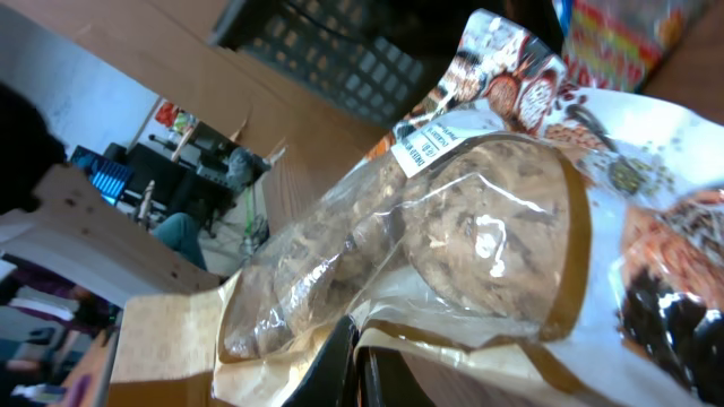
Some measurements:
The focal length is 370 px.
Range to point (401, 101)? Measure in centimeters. 50.9 centimeters
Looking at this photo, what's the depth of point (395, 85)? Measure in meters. 0.494 meters
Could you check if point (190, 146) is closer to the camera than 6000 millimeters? yes
